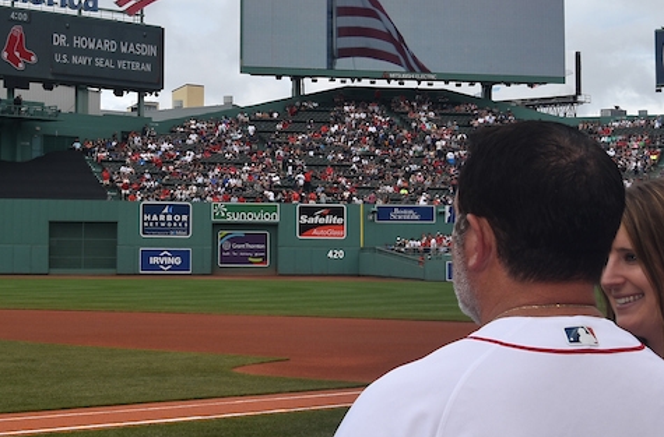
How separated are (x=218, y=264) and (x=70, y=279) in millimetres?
8217

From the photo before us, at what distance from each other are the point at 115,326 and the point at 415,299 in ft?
41.3

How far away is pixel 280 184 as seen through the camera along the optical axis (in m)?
54.5

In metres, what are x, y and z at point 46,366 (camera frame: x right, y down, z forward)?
(-4.37, 2.27, 16.47)

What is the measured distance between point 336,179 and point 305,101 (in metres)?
8.98

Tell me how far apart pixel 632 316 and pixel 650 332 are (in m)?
0.08

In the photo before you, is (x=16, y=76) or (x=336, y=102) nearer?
(x=16, y=76)

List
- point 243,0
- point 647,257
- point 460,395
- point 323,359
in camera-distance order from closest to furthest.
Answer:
point 460,395
point 647,257
point 323,359
point 243,0

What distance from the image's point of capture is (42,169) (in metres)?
54.6

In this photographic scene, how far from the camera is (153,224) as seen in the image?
50.9 metres

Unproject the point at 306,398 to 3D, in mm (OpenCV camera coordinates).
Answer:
(-321, 2285, 13716)

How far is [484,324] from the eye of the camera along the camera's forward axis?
2.31 meters

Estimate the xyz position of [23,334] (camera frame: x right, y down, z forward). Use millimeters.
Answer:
(-6343, 2382, 22053)

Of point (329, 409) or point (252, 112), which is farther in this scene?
point (252, 112)

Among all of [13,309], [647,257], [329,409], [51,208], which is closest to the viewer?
[647,257]

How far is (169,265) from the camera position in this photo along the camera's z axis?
5117cm

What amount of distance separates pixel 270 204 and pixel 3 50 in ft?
50.4

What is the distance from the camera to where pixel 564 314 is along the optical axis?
2207mm

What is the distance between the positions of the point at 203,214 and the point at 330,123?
500 inches

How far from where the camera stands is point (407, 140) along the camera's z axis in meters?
60.0

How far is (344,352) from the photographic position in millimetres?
19641

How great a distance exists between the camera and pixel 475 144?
2.37 meters

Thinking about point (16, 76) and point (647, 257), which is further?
point (16, 76)
